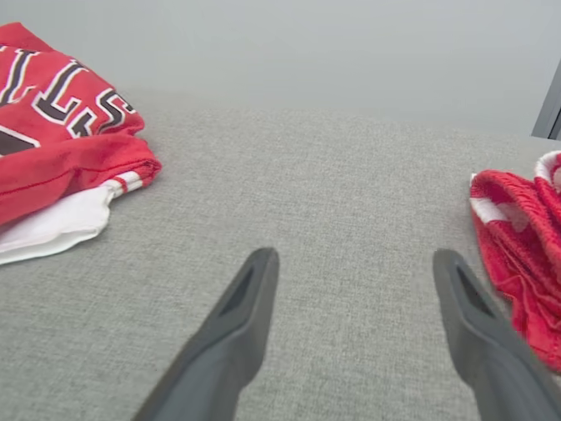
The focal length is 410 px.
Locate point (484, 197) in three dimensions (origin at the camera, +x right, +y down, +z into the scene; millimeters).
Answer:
(112, -8, 208)

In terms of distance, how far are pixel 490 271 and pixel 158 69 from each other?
0.711 m

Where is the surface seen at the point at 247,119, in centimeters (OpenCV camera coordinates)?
(-2.6, -7.7, 36.4)

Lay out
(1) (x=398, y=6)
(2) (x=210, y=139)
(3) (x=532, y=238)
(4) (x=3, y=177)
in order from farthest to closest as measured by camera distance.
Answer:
(1) (x=398, y=6) → (2) (x=210, y=139) → (4) (x=3, y=177) → (3) (x=532, y=238)

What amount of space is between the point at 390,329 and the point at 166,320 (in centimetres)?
10.0

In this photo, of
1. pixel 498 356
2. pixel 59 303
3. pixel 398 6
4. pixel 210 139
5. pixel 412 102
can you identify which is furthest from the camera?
pixel 412 102

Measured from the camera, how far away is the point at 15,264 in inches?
8.97

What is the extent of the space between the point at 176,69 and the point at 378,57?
1.146 feet

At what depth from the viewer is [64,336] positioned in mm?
190

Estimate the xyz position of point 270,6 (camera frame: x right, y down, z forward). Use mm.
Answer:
(-13, -309, 642)

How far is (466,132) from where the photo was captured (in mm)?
347

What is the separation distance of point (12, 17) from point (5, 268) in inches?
29.43

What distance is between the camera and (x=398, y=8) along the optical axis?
0.583 metres

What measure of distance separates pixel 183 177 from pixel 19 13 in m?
0.705

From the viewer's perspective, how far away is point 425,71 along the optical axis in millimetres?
617

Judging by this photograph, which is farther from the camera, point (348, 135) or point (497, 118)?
point (497, 118)

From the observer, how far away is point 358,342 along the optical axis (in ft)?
0.564

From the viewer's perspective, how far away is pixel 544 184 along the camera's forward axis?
184 millimetres

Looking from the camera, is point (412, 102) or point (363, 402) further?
point (412, 102)

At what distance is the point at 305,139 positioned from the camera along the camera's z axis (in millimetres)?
332

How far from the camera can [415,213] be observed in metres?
0.242

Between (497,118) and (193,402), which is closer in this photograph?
(193,402)
